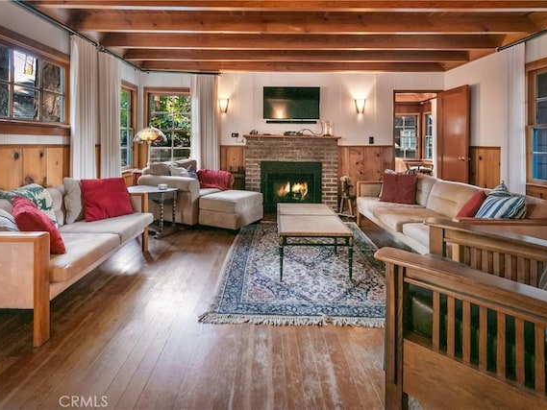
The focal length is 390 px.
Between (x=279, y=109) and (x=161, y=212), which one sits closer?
(x=161, y=212)

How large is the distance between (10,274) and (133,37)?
382 cm

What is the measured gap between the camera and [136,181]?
5.71 meters

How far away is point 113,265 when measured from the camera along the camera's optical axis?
12.0ft

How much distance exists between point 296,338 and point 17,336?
163 centimetres

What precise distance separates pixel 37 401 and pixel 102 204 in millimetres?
2325

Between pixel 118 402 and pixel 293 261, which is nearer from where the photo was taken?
pixel 118 402

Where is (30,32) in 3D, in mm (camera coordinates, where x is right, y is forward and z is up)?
(-2303, 3610, 1637)

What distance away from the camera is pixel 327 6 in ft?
11.8

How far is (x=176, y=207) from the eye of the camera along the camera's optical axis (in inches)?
209

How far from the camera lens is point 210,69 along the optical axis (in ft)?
21.6

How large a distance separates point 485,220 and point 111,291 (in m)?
2.83

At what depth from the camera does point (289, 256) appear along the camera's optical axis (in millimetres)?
4025

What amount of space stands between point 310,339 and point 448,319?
100 centimetres

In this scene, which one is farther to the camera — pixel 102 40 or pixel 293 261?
pixel 102 40

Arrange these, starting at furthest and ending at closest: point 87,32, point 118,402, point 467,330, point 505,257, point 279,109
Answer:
point 279,109, point 87,32, point 505,257, point 118,402, point 467,330

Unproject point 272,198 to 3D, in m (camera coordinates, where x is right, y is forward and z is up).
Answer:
(-0.02, 6.78, 0.12)

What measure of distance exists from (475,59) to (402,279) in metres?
5.62

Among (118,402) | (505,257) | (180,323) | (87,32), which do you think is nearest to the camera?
(118,402)

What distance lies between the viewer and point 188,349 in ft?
6.97

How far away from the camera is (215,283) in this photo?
3.19m

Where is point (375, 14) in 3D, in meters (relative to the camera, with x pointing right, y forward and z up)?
(1.15, 4.40, 2.15)

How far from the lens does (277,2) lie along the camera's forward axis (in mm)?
3524
